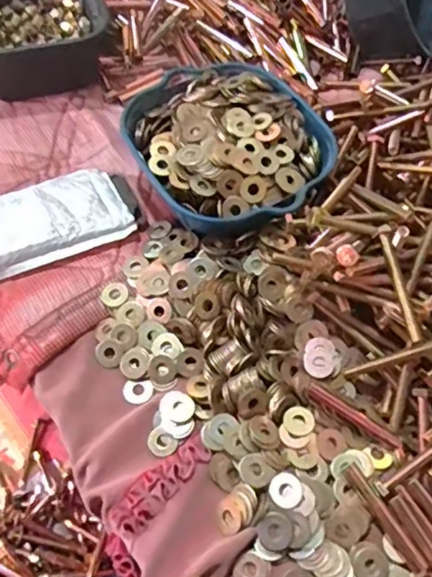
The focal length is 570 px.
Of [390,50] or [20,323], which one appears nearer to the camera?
[20,323]

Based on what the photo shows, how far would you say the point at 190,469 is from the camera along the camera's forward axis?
1.470ft

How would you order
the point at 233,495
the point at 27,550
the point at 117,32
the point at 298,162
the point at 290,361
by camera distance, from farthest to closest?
the point at 27,550 → the point at 117,32 → the point at 298,162 → the point at 290,361 → the point at 233,495

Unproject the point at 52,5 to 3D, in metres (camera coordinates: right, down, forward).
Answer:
(-0.196, -0.339, 0.669)

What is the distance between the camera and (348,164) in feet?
1.89

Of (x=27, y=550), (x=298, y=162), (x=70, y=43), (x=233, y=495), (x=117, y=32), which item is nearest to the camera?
(x=233, y=495)

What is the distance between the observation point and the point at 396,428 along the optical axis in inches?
18.76

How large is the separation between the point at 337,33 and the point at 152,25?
0.767 ft

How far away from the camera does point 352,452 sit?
1.509 ft

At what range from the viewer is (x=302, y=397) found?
0.47m

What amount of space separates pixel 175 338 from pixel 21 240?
169mm

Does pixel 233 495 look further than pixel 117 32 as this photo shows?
No

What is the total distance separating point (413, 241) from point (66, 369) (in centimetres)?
32.5

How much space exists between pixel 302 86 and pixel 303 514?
0.50 metres

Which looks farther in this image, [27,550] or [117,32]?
[27,550]

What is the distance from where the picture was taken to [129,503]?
433 millimetres

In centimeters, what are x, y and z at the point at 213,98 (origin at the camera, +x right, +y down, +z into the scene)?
(-0.3, -19.2, 56.8)

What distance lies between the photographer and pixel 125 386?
19.33 inches

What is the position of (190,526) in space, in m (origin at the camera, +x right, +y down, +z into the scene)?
(-0.019, 0.179, 0.433)

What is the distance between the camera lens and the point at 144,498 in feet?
1.42

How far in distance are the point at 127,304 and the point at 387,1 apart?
438 mm

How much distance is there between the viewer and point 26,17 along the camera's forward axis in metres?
0.67

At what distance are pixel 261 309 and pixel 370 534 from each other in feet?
0.63
